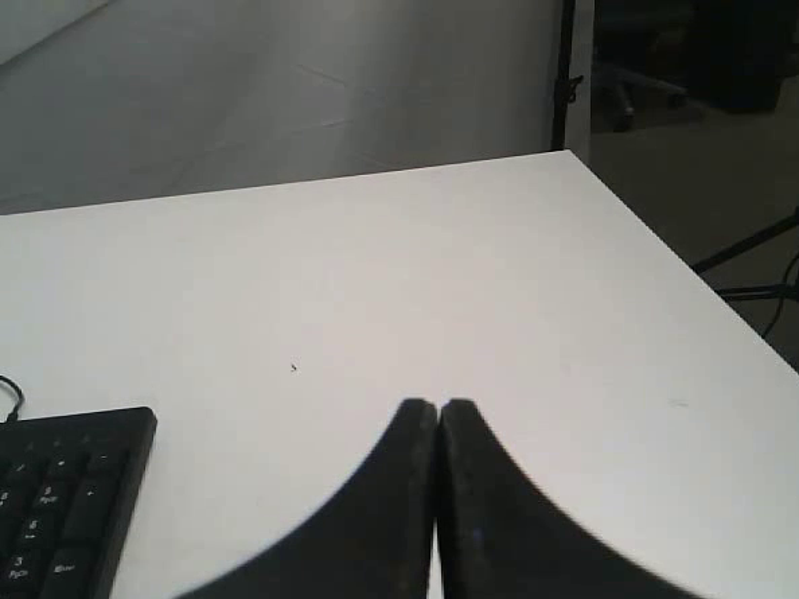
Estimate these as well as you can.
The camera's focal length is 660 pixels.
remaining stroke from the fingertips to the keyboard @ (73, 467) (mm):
173
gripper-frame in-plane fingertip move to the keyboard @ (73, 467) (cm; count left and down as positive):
(17, 12)
